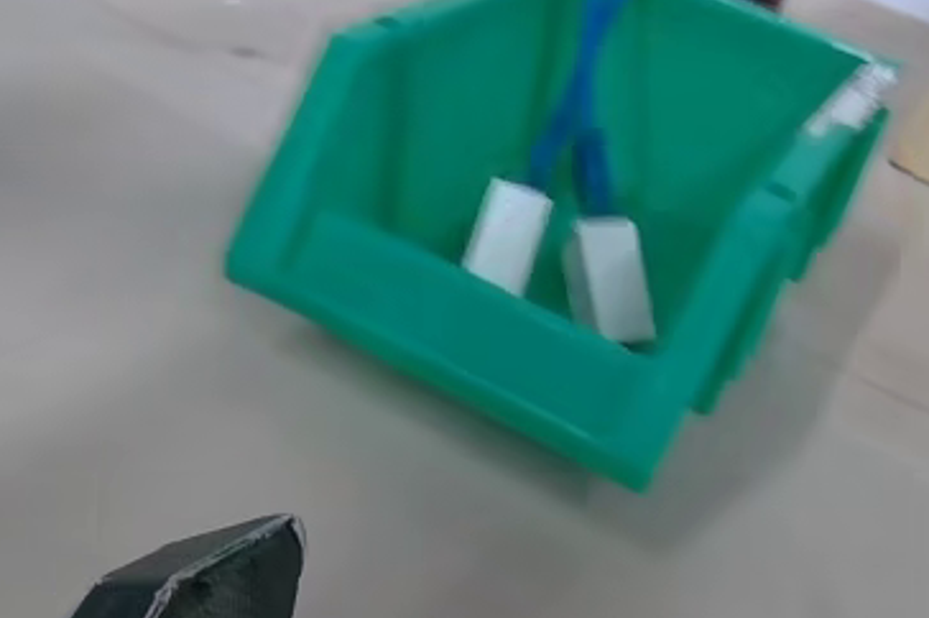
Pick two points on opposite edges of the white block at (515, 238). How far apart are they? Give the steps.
Physical span ≈ 1.7 cm
Endpoints: (477, 225), (537, 246)
Span in pixels = sqrt((537 - 477)^2 + (246 - 225)^2) = 64 px
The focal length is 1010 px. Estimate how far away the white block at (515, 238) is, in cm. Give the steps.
Depth = focal length * physical span / span in pixels = 1010 * 1.7 / 64 = 26.8 cm
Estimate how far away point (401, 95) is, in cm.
25.4
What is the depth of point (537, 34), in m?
0.30
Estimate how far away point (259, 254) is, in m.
0.23
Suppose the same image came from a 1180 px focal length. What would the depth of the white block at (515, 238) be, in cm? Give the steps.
Depth = focal length * physical span / span in pixels = 1180 * 1.7 / 64 = 31.3 cm
